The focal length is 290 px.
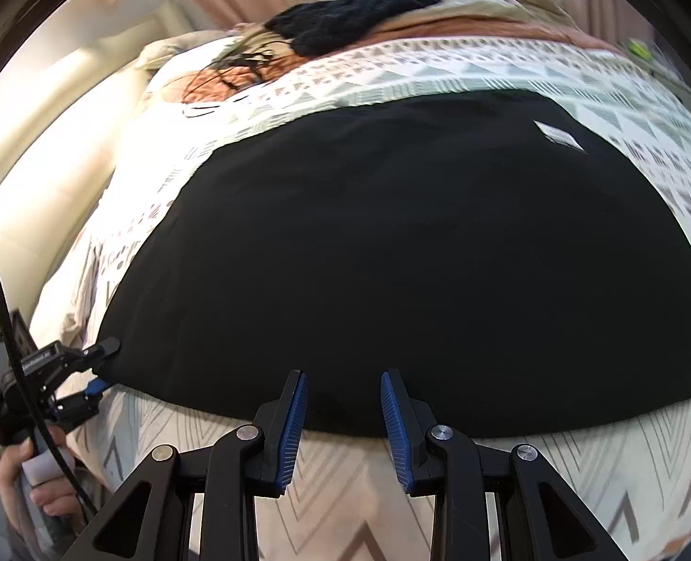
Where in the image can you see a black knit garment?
(354, 15)

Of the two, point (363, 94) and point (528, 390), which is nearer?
point (528, 390)

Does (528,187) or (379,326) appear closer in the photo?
(379,326)

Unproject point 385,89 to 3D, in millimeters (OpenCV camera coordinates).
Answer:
(61, -301, 377)

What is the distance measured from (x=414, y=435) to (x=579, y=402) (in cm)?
9.7

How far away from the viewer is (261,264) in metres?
0.212

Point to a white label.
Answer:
[560,138]

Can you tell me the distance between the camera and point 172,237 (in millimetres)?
285

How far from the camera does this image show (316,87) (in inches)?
18.61

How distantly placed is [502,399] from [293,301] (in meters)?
0.134

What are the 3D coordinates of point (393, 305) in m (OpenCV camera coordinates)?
(0.027, 0.014, 0.159)

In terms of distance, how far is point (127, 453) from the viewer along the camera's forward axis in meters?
0.166

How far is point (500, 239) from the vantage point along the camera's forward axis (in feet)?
0.523

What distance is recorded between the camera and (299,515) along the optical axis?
0.113m

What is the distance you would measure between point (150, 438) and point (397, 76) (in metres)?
0.585

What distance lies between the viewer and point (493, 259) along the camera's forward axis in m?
0.153

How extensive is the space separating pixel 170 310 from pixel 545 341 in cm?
27.1

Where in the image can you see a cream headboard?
[49, 147]

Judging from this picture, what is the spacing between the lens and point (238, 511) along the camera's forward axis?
0.137 feet

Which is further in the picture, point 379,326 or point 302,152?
point 302,152
